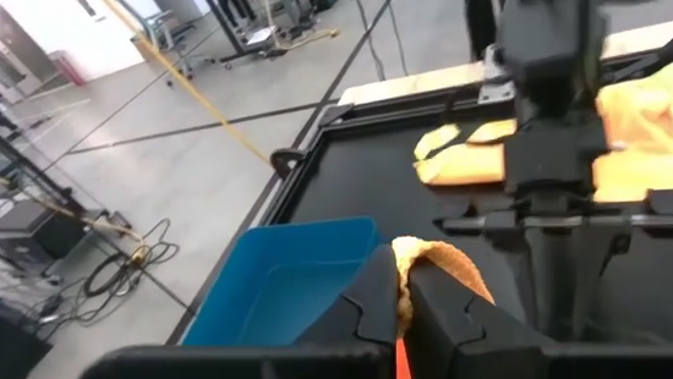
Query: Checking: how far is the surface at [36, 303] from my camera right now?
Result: 8.0 ft.
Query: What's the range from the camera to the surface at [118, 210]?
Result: 10.0 ft.
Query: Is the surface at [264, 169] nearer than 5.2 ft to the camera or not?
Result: No.
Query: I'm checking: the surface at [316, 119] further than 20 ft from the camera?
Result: No.
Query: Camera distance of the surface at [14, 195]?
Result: 10.0 ft.
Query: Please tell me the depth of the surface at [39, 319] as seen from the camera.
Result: 7.5 ft.
